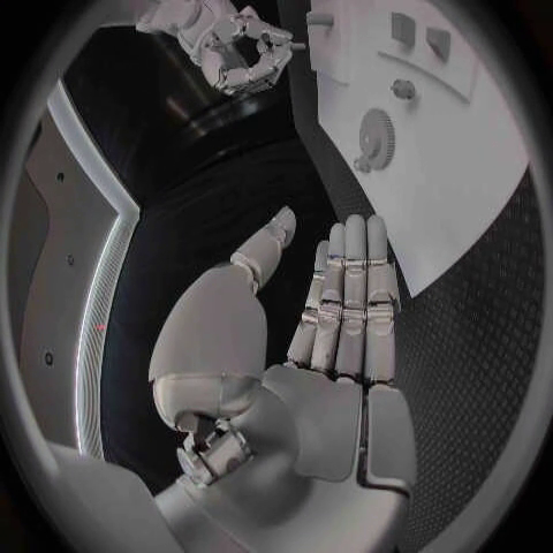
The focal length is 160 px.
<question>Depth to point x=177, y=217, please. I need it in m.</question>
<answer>Approx. 1.128 m.</answer>
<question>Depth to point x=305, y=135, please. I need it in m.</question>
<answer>Approx. 0.460 m.</answer>
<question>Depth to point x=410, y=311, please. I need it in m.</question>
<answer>Approx. 0.161 m.</answer>
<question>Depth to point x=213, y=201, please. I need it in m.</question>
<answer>Approx. 1.066 m.</answer>
